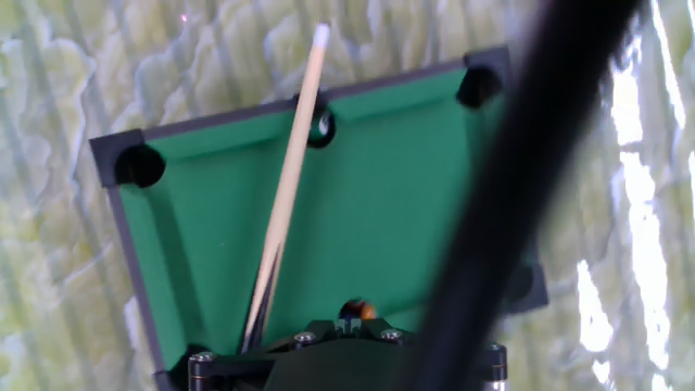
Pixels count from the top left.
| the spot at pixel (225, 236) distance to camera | 41.8 cm. |
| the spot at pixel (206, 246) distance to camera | 41.7 cm. |
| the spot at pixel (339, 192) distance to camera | 42.7 cm. |
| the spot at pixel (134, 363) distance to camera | 47.4 cm. |
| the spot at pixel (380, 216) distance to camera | 43.2 cm. |
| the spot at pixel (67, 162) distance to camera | 46.1 cm. |
